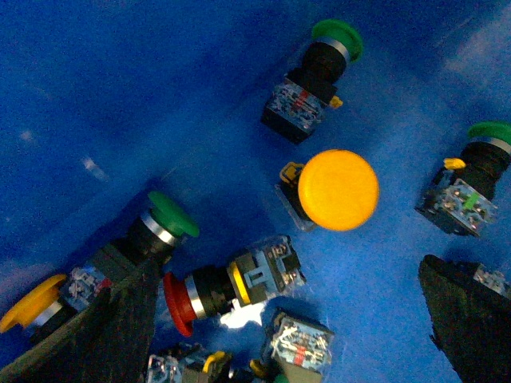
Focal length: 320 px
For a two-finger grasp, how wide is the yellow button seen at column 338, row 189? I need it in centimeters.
3.7 centimeters
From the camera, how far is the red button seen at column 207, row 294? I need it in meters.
0.174 meters
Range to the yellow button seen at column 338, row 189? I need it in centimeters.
14.4 centimeters
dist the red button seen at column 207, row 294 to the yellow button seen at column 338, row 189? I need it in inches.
3.5 inches
